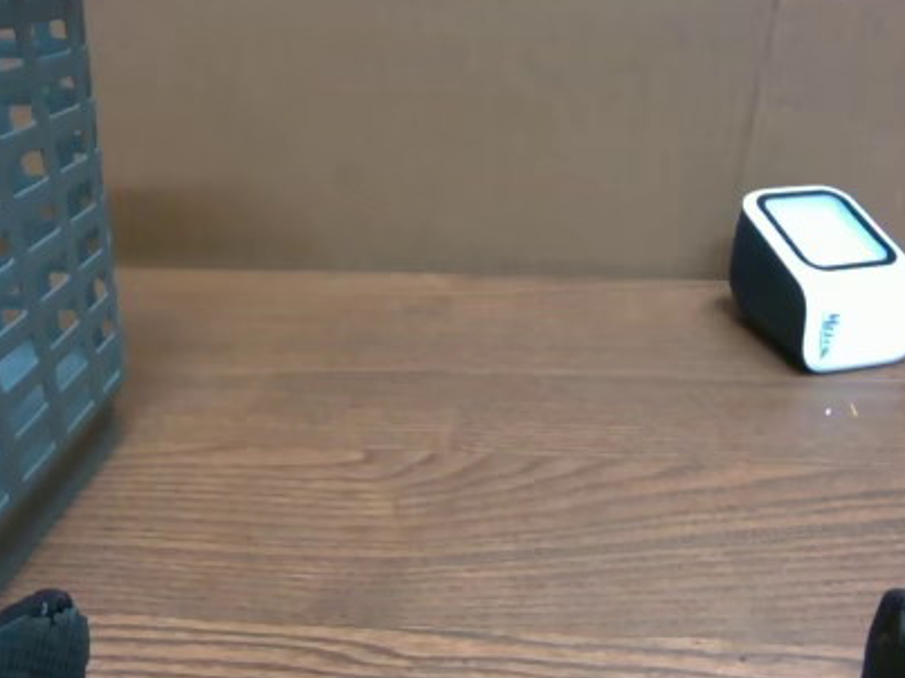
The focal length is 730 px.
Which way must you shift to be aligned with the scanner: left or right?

right

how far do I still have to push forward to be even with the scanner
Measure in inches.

14.5

